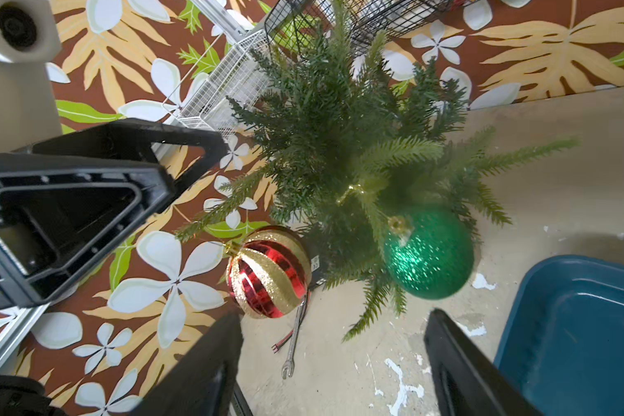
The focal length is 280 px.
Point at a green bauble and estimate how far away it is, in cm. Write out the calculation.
Location: (430, 242)
Endpoints: (385, 257), (473, 250)
Apparent span = sqrt((473 - 385)**2 + (257 - 250)**2) = 88 px
Real span ~ 5.4 cm
Depth = focal length * real span / apparent span = 280 * 5.4 / 88 = 17.2 cm
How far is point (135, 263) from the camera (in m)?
0.658
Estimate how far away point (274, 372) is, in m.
0.579
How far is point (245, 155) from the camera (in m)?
0.821
